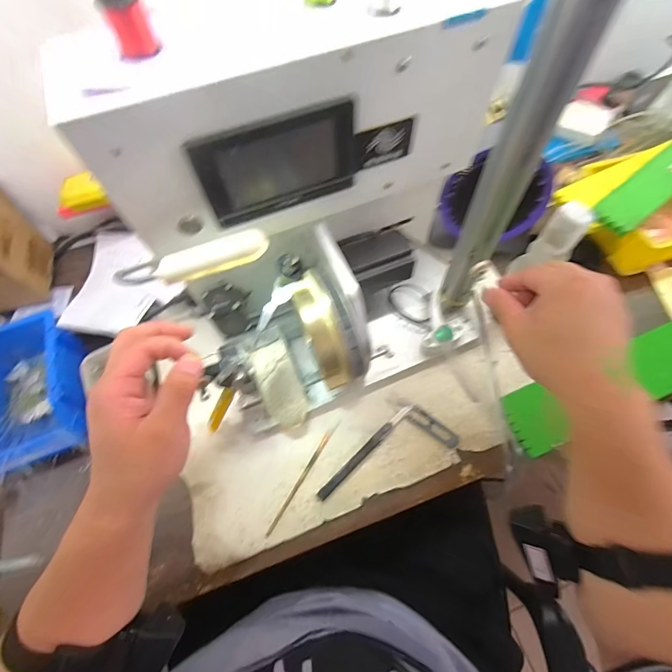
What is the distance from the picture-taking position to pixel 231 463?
0.457 m

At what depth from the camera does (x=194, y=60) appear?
0.804 ft

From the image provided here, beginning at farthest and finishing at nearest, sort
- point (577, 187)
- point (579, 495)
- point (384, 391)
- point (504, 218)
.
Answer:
1. point (577, 187)
2. point (384, 391)
3. point (504, 218)
4. point (579, 495)

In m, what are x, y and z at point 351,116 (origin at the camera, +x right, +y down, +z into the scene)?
(0.013, -0.178, 0.290)

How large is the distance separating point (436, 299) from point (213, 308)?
28.5 cm

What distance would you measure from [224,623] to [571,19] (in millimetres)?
645

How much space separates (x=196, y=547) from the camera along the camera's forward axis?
0.413 m

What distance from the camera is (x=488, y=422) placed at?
458mm

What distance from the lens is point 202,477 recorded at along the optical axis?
1.470ft

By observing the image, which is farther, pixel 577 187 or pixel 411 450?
pixel 577 187

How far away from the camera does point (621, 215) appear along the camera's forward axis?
1.568 feet

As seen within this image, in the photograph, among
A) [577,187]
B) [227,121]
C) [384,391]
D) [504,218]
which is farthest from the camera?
[577,187]

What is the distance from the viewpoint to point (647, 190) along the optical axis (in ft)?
1.617

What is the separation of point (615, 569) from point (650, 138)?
833 millimetres

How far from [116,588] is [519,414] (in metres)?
0.449

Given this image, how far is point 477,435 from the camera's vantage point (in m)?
0.455

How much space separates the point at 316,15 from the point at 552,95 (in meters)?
0.182

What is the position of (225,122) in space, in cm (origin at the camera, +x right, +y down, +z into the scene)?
(-8.0, -15.4, 25.9)

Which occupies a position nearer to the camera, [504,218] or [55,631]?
[55,631]

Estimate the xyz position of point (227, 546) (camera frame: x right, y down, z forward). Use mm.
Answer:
(-124, 242, 411)

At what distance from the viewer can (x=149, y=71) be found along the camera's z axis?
24.0cm

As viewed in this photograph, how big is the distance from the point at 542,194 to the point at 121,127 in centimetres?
48.4

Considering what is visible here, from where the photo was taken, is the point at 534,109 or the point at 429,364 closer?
the point at 534,109
